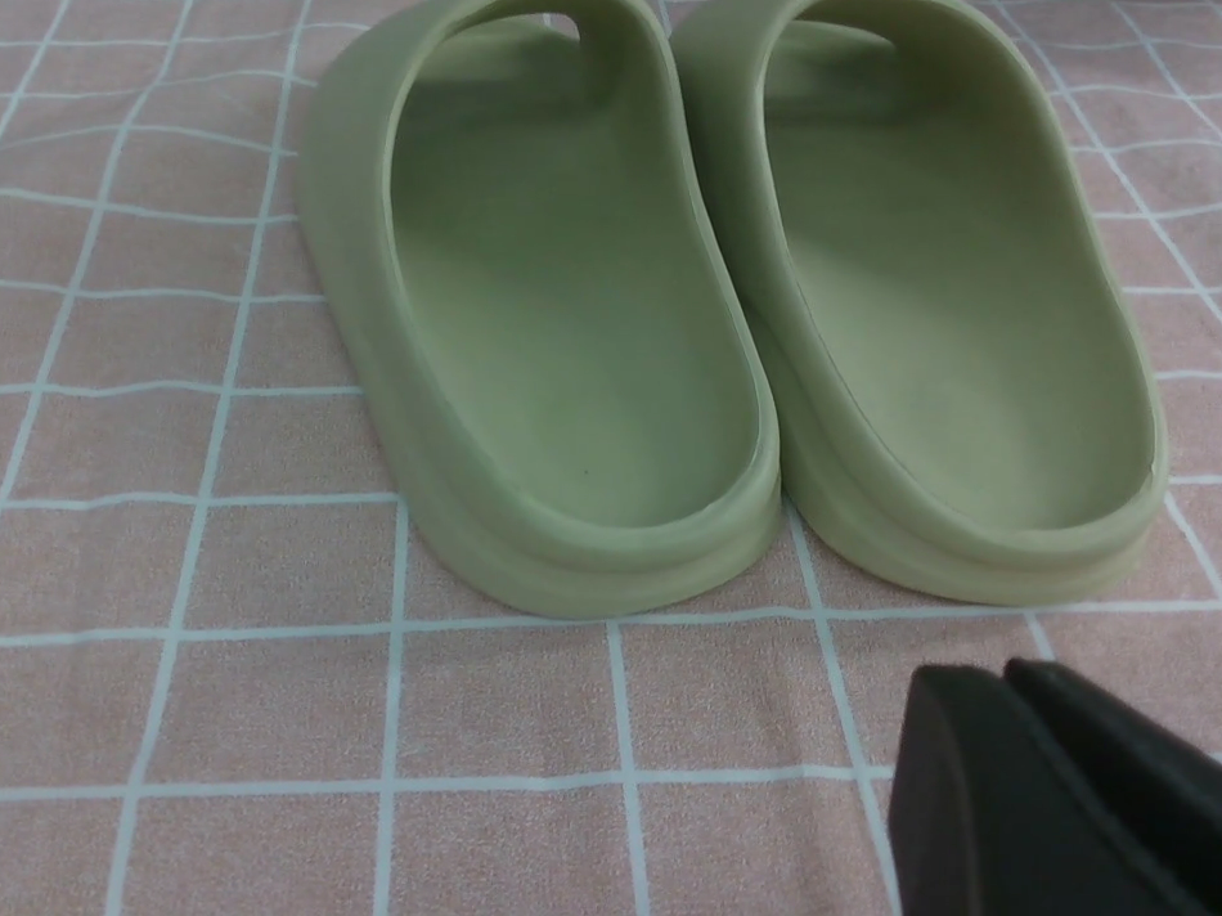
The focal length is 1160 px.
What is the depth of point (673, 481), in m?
0.28
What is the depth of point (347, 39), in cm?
46.4
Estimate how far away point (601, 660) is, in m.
0.26
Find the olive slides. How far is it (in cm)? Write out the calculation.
Location: (729, 311)
Opposite edges: (332, 311), (1111, 283)
Span in pixels = √((1111 - 332)² + (311 - 283)²) = 780 px
True span ≈ 20.9 cm
Depth = focal length × true span / span in pixels = 1160 × 20.9 / 780 = 31.1 cm
